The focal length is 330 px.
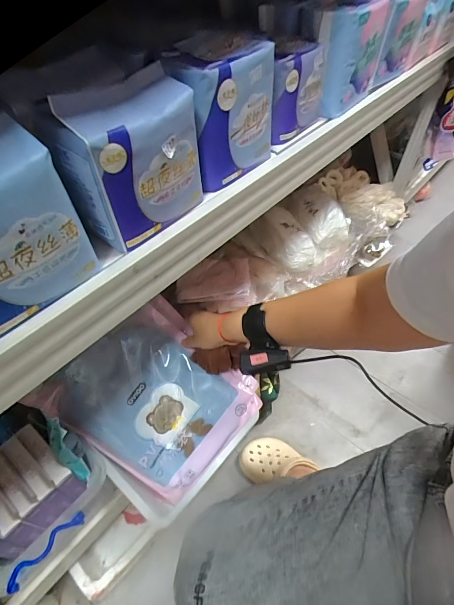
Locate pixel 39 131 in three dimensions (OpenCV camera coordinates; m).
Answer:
(-0.155, -0.142, 0.297)

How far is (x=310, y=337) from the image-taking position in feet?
1.411

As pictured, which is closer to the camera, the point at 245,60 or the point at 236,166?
the point at 245,60

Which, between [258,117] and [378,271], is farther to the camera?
[258,117]

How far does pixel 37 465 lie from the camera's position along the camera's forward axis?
476 millimetres

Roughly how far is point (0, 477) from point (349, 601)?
472mm

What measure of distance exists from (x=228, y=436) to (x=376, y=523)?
301 mm

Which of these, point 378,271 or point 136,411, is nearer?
point 378,271

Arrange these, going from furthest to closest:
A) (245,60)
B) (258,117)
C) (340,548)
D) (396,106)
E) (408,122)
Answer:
(408,122) → (396,106) → (258,117) → (245,60) → (340,548)

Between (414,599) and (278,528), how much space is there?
0.448ft

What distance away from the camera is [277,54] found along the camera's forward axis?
42.7 centimetres

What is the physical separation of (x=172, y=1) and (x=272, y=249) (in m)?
0.463

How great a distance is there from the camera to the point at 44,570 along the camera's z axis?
1.742 ft

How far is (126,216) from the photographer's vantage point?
1.090 ft

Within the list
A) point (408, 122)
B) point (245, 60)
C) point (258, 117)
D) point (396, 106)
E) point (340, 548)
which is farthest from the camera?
point (408, 122)

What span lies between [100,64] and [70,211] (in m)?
0.179

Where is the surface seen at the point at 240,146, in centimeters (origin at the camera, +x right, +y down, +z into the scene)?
(1.7, -18.3, 40.3)

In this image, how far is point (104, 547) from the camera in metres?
0.677

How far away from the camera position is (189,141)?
33.8cm

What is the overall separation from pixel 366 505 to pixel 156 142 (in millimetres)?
416

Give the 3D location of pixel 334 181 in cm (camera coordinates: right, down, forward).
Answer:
(30.7, -34.1, 95.0)

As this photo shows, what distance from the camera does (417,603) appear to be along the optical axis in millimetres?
275

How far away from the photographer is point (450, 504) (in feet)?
0.884
